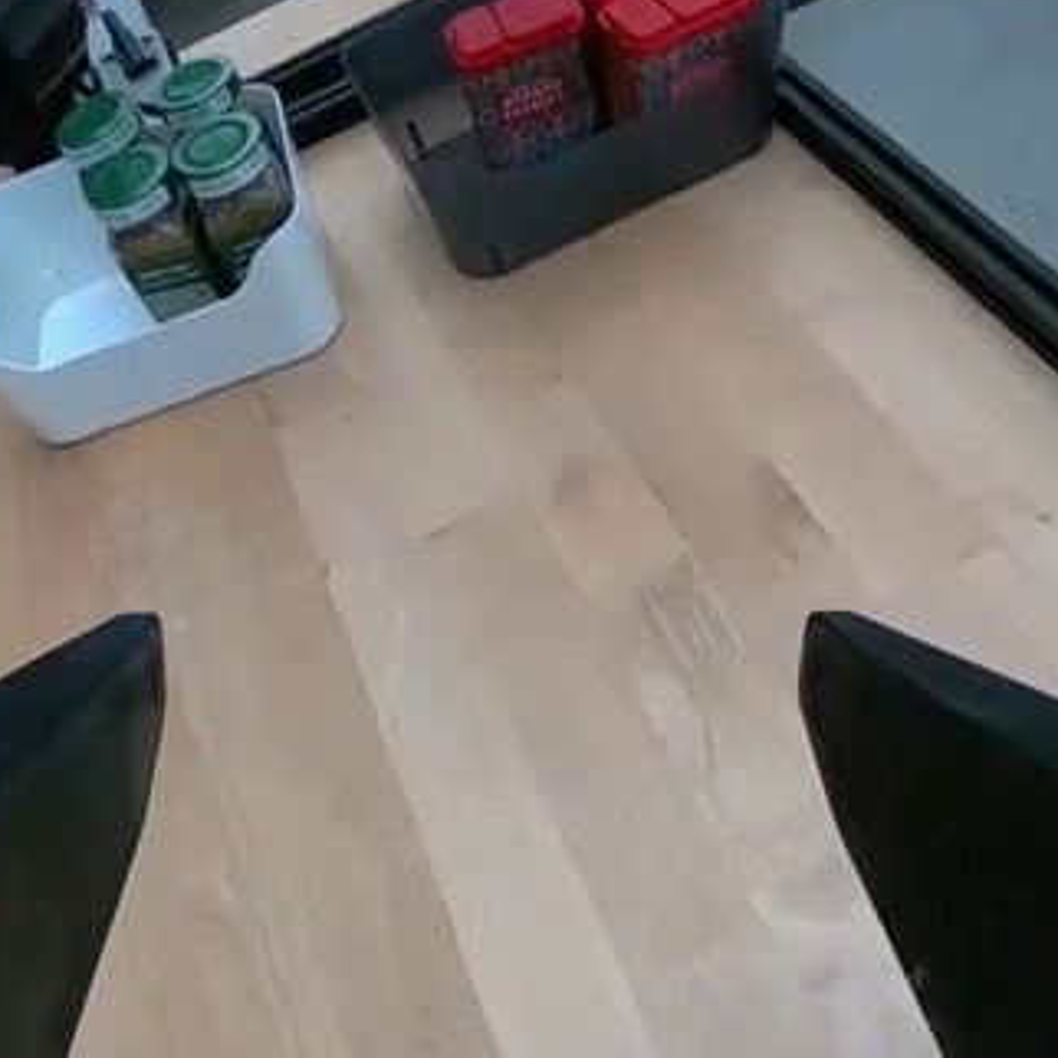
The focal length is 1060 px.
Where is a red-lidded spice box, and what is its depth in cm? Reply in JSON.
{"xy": [514, 41], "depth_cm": 51.2}
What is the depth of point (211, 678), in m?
0.45
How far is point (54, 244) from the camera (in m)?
0.61
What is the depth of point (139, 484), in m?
0.53
